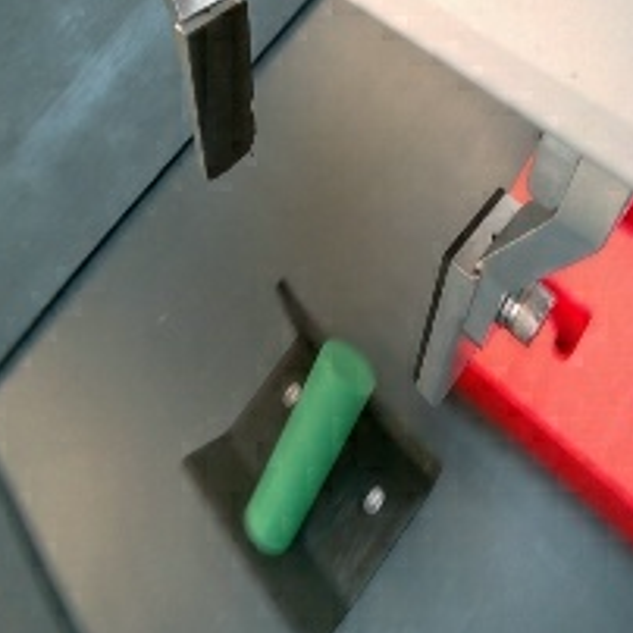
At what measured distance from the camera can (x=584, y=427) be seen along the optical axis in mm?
263

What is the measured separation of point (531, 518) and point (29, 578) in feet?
1.10

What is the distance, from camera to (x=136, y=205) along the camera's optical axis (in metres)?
0.41

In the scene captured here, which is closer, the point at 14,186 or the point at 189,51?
the point at 189,51

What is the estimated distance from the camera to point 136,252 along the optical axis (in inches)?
15.63

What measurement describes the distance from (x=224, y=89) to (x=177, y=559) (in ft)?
0.86

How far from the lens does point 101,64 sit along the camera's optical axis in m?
0.38

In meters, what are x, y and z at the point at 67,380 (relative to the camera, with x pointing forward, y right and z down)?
(0.375, -0.196, 0.038)

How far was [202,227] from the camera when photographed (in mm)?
394

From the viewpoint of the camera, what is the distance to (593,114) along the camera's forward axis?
7.1 centimetres

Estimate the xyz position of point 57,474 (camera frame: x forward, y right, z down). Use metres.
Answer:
(0.355, -0.194, 0.089)

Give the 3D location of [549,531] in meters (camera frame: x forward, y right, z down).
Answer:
(0.296, 0.141, 0.098)

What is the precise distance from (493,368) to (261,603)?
0.18 metres

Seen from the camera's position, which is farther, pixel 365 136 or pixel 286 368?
pixel 365 136

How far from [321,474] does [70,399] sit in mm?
219

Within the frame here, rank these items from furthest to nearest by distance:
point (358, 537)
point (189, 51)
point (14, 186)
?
point (14, 186) > point (358, 537) > point (189, 51)

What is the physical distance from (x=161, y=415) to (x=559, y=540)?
10.70 inches

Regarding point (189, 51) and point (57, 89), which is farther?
point (57, 89)

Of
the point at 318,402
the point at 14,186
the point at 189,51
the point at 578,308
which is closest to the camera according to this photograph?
the point at 189,51

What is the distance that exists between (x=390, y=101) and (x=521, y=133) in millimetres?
101

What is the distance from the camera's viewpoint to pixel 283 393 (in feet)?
1.11

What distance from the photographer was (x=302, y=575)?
29.3 centimetres

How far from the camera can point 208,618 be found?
0.31 meters
